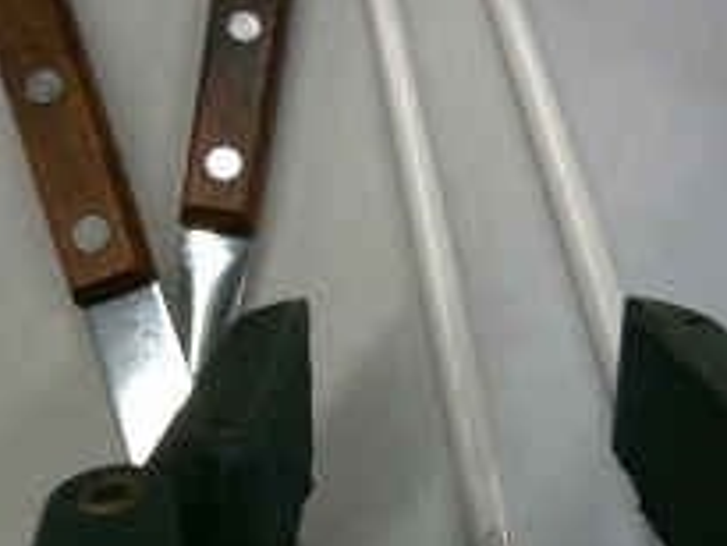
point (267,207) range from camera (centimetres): 14
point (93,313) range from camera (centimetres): 13
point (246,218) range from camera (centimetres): 13
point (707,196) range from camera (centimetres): 15
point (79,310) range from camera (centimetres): 14
